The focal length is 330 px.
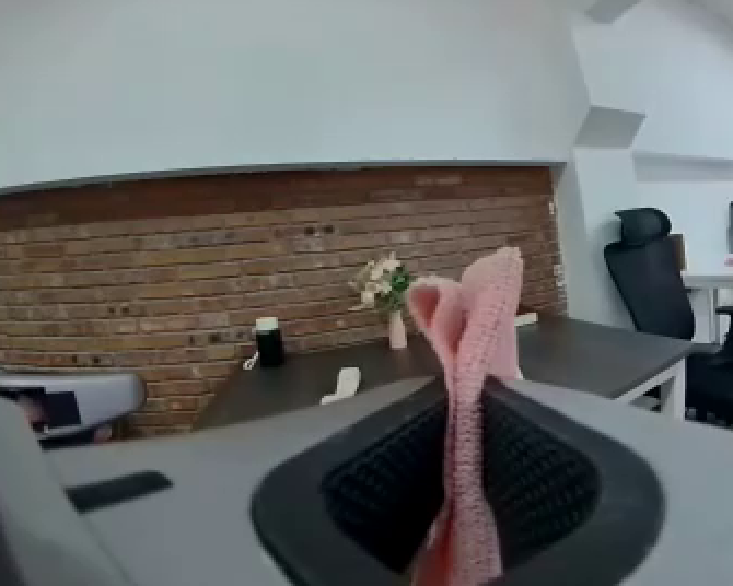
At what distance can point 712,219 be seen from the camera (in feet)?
5.028

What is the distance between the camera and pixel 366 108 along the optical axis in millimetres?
1092

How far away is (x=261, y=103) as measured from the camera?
1.055 metres

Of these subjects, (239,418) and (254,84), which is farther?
(254,84)

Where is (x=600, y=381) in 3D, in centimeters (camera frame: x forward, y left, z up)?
(60.7, -49.0, -22.1)

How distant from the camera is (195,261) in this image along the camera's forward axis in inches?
47.97

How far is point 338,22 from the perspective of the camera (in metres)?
1.039

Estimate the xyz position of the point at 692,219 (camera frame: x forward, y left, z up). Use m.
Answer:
(1.502, -2.204, 0.395)

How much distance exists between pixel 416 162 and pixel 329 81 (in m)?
0.448

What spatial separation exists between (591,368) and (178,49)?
1.674 metres

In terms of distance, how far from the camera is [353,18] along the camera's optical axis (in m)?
1.042

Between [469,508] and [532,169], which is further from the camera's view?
[532,169]

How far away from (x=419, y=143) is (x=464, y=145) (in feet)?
0.625

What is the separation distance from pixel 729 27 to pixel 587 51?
9.827 ft

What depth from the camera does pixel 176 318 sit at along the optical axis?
122.8cm

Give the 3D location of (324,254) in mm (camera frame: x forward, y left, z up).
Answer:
(1269, 158, 140)

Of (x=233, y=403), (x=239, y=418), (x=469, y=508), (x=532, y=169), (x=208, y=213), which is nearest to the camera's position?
(x=469, y=508)

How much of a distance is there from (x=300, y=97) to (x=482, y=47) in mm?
820

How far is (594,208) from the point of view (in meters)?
1.180

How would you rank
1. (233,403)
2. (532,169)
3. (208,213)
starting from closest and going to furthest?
(233,403) < (208,213) < (532,169)

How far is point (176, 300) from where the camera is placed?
122.3 centimetres

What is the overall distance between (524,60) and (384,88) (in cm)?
71.2

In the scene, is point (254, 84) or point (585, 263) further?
point (585, 263)
